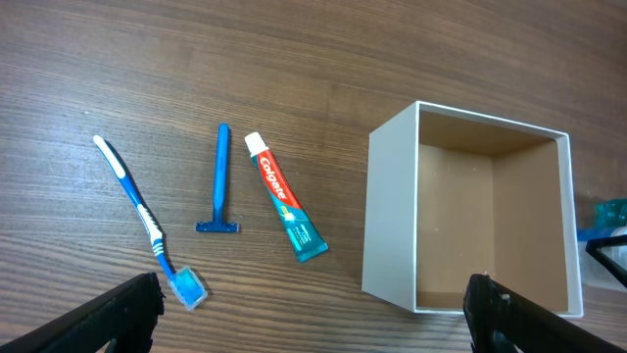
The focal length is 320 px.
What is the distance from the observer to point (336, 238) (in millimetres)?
356

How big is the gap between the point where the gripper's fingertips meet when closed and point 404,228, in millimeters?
205

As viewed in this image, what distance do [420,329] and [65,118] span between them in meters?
0.436

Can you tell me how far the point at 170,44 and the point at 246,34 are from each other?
8.4 cm

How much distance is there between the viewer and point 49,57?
0.313 metres

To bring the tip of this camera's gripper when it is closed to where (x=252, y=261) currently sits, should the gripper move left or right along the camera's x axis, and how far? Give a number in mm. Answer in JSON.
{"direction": "left", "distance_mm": 62}

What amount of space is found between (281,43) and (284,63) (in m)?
0.025

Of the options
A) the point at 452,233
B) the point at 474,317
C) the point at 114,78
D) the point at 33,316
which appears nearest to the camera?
the point at 474,317

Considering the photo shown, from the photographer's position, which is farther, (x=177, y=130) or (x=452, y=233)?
(x=452, y=233)

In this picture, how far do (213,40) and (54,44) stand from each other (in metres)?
0.154

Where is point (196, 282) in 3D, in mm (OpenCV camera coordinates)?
(-112, 100, 302)

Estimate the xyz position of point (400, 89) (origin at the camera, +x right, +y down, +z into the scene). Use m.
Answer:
(0.112, -0.114, 0.412)

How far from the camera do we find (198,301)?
29.8 cm

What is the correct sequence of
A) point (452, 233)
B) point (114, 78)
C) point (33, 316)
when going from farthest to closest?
point (452, 233)
point (114, 78)
point (33, 316)

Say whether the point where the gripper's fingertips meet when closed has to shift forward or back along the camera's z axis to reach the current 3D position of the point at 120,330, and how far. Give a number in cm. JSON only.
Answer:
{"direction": "back", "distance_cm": 1.8}

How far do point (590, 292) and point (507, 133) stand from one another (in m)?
0.282

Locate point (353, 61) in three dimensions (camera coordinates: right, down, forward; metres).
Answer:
(0.050, -0.147, 0.401)

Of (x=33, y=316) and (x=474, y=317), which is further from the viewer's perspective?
(x=33, y=316)

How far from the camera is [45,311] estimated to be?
0.277 m

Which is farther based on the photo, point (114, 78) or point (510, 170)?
point (510, 170)

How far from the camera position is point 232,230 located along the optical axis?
32.2 centimetres

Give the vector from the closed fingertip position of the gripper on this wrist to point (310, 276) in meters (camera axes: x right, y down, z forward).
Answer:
(-0.003, 0.072, 0.246)

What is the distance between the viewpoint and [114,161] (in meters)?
0.302

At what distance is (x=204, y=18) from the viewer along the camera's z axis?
0.361 metres

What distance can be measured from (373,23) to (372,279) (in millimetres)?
324

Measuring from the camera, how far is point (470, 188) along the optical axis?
41.1cm

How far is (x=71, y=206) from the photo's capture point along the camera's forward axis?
29.5 centimetres
